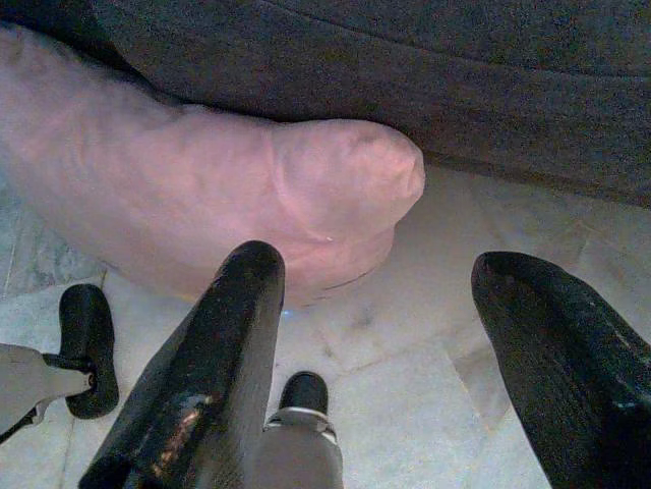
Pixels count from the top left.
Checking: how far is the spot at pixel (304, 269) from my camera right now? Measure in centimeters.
That's 36.6 cm.

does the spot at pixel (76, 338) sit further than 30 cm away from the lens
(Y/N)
Y.

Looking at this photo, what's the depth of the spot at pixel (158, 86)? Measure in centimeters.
Around 31.1 cm.

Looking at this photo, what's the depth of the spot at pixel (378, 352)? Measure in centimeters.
It's roughly 59.5 cm from the lens.

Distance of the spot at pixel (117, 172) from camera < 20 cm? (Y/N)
N.

